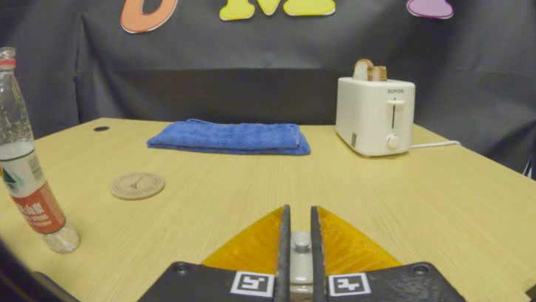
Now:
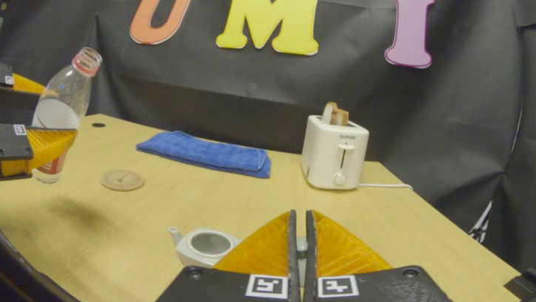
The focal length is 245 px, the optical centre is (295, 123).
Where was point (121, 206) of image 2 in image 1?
[141, 217]
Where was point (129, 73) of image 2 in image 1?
[126, 66]
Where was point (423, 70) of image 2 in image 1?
[446, 21]
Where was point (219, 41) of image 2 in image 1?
[223, 15]
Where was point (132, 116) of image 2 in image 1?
[136, 113]
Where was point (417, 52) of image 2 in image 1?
[438, 3]
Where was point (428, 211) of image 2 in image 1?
[490, 165]
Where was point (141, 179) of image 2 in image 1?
[160, 180]
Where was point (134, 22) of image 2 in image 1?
[124, 13]
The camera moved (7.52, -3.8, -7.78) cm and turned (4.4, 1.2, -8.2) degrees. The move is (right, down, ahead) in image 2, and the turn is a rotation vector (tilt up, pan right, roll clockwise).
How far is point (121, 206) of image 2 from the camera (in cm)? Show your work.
In image 1: (141, 217)
Lens distortion: too large to triangulate
Depth ≈ 29.8 cm
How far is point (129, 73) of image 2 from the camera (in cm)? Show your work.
In image 1: (126, 66)
Lens distortion: too large to triangulate
Depth ≈ 79.5 cm
